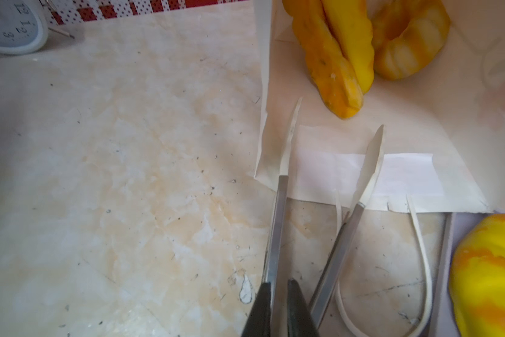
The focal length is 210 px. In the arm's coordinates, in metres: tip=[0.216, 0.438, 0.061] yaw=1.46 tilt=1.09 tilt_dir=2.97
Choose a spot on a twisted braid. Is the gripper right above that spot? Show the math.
Twisted braid: at (331, 66)
Spot straight below the gripper: (265, 309)
Error right in the image ~ 0.060 m
Error up in the image ~ 0.195 m
Image right, in the arm's axes = (cos(yaw), sin(yaw)) = (cos(1.46), sin(1.46)) = (0.111, 0.994)
Image up, in the arm's axes = (-sin(yaw), cos(yaw)) = (-0.994, 0.111)
Move = error right * image right + error up * image up = 0.060 * (0.111, 0.994) + 0.195 * (-0.994, 0.111) = (-0.187, 0.081) m
New position = tip + move = (0.216, 0.438) + (-0.187, 0.081) = (0.029, 0.519) m
Length of the move = sqrt((-0.187)**2 + 0.081**2) = 0.204 m
Lined up (within 0.02 m)? 0.204 >= 0.02, so no
